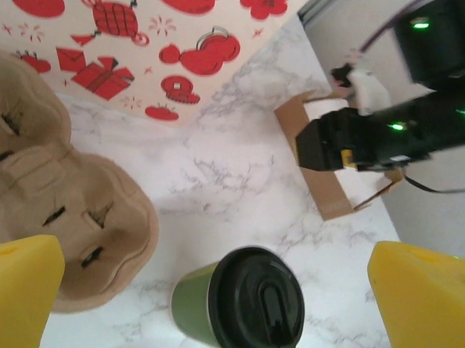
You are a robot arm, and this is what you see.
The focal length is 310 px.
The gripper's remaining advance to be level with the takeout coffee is 7.5 centimetres.
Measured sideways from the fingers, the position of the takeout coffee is 2.5 centimetres to the right.
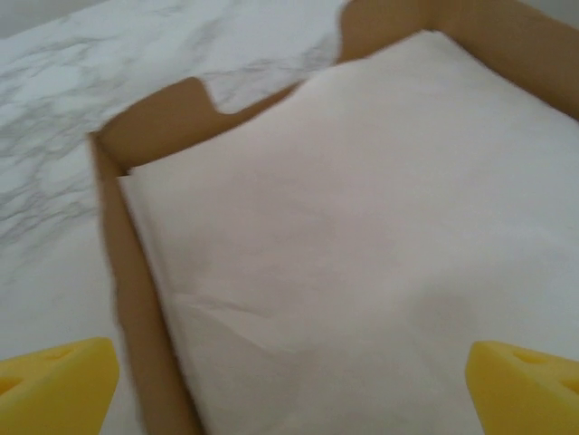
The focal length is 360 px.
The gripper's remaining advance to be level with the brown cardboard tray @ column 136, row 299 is 3.8 centimetres.
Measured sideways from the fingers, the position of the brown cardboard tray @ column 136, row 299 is 5.8 centimetres to the left.
